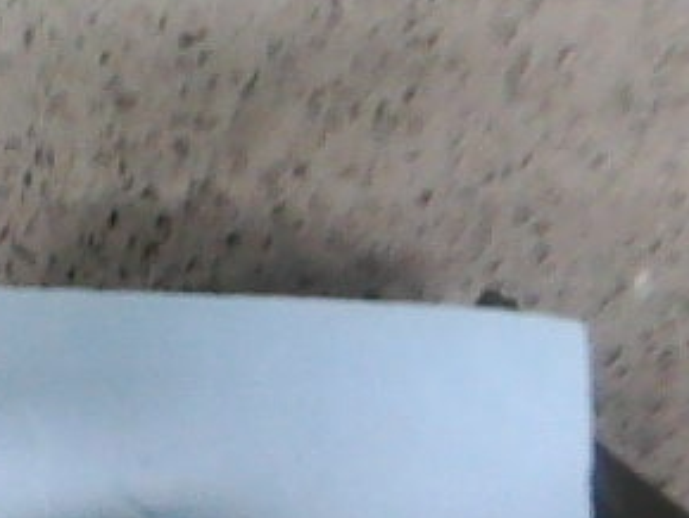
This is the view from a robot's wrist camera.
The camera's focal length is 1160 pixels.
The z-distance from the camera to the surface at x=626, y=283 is 7 inches.
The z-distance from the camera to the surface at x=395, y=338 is 3 inches.
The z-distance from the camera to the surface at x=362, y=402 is 3 inches.
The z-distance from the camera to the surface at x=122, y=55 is 6 inches.
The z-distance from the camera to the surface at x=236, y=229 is 6 inches.
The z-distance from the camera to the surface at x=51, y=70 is 6 inches.
